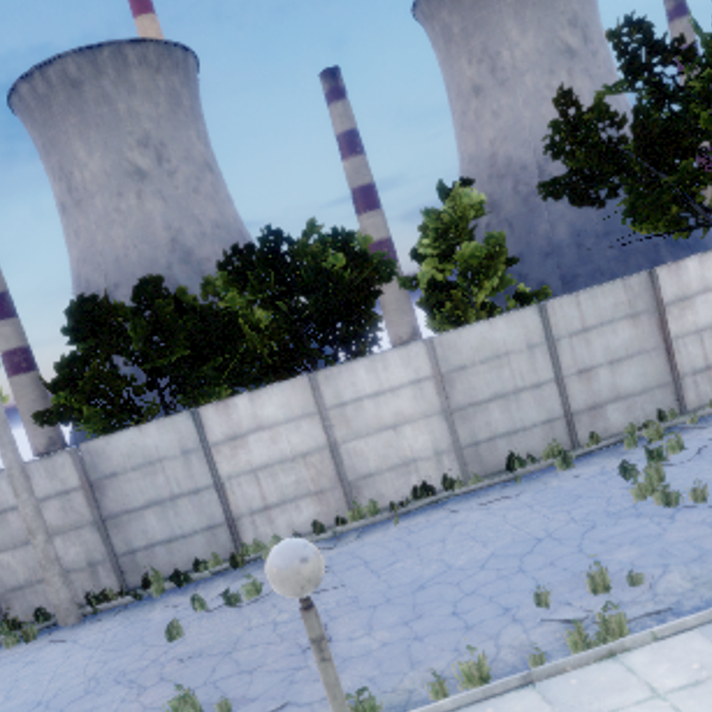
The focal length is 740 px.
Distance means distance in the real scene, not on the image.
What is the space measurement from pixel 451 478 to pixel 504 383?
2.67 m

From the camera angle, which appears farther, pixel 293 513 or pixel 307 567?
pixel 293 513

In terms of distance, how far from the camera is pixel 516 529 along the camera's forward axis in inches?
541

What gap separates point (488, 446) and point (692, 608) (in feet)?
30.8

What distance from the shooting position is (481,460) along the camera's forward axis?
59.8ft

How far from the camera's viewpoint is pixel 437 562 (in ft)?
43.2

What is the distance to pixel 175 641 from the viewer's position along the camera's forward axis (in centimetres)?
1295

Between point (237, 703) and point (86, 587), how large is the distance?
8765 mm

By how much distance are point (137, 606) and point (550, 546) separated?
360 inches

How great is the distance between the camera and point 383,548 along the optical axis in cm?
1492

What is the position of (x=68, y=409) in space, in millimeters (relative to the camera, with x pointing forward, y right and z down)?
(21421, -8426, 1661)

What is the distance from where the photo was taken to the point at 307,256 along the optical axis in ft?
73.1

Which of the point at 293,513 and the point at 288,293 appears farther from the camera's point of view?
the point at 288,293

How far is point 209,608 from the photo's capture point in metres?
14.0

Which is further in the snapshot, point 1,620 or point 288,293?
point 288,293

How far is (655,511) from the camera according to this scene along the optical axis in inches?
497

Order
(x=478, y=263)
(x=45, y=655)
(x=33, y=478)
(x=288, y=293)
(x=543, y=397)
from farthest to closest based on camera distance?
(x=478, y=263) → (x=288, y=293) → (x=543, y=397) → (x=33, y=478) → (x=45, y=655)

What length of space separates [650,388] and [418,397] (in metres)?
5.89

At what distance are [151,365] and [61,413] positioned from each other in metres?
3.66

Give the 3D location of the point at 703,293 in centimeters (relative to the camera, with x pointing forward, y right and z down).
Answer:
(1897, 864, -144)

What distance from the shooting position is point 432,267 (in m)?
24.1

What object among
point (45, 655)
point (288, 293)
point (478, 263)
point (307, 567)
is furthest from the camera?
point (478, 263)

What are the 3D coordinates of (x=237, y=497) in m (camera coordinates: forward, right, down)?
(17.51, -2.87, 3.48)
